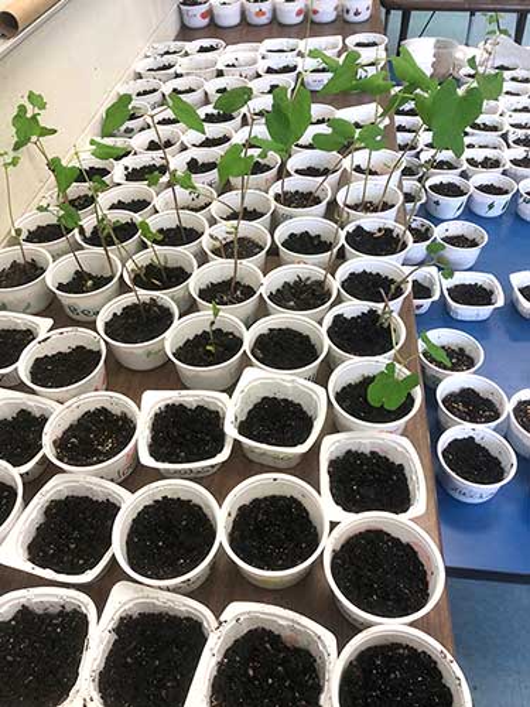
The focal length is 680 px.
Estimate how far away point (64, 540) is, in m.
0.61
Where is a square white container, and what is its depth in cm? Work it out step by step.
Position in the image: (369, 446)
Edges: (320, 460), (424, 475)
Span in the image = √((424 - 320)² + (475 - 460)²) = 105 px
Physical span ≈ 10.3 cm
Depth = focal length · physical span / span in the image = 680 · 10.3 / 105 = 66.7 cm
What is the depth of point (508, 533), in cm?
77.9
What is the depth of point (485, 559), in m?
0.76
